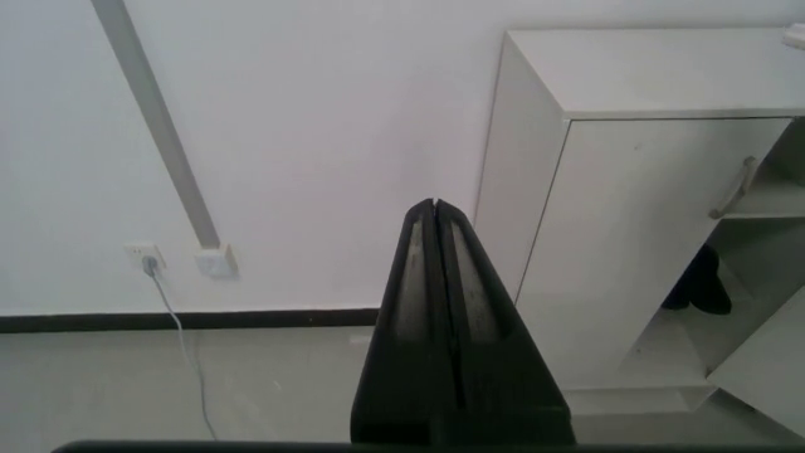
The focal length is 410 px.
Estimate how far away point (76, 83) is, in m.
0.712
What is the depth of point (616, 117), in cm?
43.9
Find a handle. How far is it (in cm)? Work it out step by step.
Location: (750, 162)
Endpoints: (717, 218), (756, 160)
Size in pixels = √((756 − 717)² + (218 − 160)²) = 70 px
Real size ≈ 9.0 cm
Distance from the camera = focal length × real size ÷ size in pixels = 410 × 9.0 ÷ 70 = 52.7 cm
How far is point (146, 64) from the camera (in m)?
0.688
